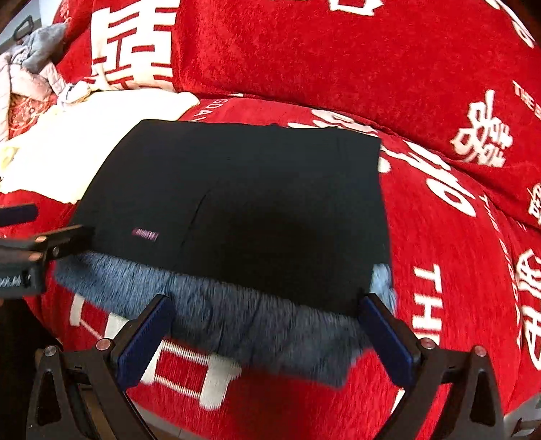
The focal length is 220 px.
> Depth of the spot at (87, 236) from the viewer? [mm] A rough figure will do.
121 mm
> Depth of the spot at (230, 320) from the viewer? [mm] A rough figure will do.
106 mm
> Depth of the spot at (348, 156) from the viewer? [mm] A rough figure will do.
165 mm
